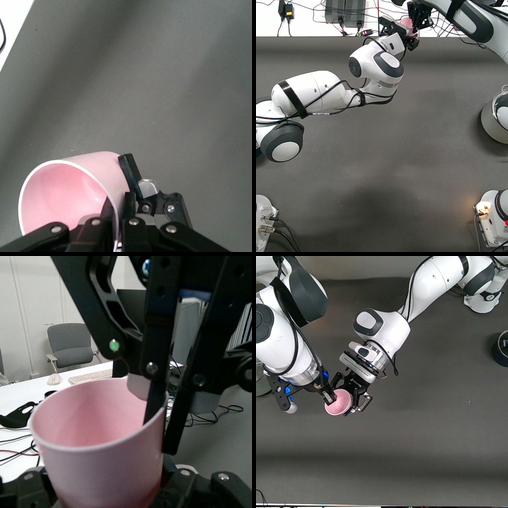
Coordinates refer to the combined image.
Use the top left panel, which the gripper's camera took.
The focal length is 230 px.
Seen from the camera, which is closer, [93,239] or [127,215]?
[93,239]

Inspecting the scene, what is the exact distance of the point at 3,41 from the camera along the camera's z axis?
535 millimetres

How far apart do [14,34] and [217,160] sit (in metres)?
0.556

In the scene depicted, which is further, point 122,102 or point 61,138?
point 61,138

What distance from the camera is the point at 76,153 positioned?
1.836 feet

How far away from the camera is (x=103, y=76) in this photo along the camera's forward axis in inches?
20.31

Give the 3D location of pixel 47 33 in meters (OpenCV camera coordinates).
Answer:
(-0.177, -0.210, 0.513)

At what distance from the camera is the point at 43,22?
0.510 metres

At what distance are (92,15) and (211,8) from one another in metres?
0.249

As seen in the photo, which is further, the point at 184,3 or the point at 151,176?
the point at 151,176

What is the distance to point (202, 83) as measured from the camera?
1.610ft

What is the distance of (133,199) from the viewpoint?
148 mm

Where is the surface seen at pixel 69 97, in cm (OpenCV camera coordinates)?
(-13.2, -6.6, 53.5)

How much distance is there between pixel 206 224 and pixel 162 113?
298 mm

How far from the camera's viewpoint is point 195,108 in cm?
50.3

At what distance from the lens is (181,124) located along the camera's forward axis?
0.514 metres

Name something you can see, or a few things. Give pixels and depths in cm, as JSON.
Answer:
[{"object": "cup", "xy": [68, 190], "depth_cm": 20.3}]

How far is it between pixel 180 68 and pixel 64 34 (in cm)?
26.6
